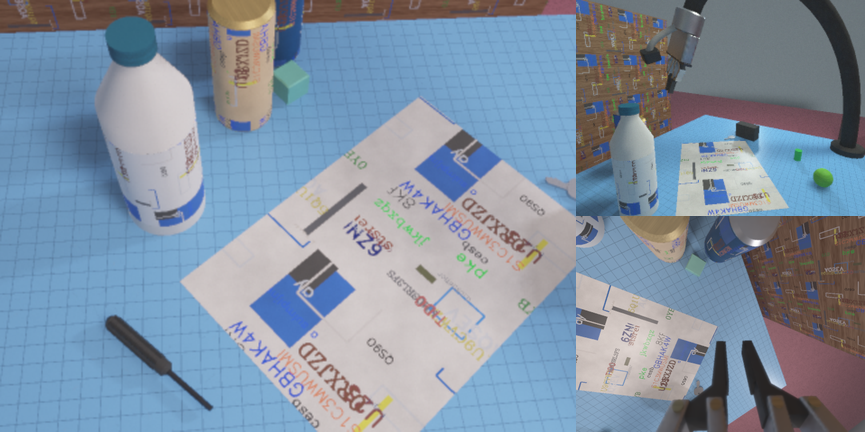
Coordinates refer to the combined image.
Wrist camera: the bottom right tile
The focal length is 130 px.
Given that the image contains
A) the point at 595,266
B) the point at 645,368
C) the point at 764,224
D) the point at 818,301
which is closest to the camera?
the point at 764,224

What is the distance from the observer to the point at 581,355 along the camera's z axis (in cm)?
22.7

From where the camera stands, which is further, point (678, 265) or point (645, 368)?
point (645, 368)

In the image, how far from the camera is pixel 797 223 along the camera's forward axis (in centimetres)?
35.6

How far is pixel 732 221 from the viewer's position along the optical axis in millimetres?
113

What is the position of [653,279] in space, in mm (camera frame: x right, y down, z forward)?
(-115, -76, 223)

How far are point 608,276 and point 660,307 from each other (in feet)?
0.286

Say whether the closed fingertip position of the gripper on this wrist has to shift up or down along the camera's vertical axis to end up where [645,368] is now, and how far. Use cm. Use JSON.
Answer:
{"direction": "down", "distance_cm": 7.4}

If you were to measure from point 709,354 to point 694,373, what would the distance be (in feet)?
0.196

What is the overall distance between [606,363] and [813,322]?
62.6cm

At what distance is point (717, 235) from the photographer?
0.150 meters

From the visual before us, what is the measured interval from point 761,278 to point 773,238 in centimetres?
21.0

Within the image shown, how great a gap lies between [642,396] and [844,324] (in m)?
0.575

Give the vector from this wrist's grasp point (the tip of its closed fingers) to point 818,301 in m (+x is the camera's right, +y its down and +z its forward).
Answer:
(0.313, -0.093, 0.330)

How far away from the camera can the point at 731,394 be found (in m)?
0.358

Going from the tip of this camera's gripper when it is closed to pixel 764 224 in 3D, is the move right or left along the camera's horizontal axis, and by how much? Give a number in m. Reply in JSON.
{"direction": "right", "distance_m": 0.031}

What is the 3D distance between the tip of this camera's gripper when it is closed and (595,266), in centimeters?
24.7

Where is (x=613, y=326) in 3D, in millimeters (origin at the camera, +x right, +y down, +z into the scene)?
(-188, 4, 227)

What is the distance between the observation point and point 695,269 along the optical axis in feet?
0.699

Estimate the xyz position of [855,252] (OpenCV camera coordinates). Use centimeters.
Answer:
(29.3, -15.6, 28.0)

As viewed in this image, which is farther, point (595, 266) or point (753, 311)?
point (753, 311)

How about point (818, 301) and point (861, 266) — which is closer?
point (861, 266)

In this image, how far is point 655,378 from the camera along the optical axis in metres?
0.279

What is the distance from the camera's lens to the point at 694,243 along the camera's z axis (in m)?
0.224

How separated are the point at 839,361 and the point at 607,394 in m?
2.839

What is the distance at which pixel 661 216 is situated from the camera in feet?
0.316

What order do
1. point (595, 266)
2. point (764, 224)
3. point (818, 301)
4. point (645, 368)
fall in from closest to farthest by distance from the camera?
point (764, 224) → point (595, 266) → point (645, 368) → point (818, 301)
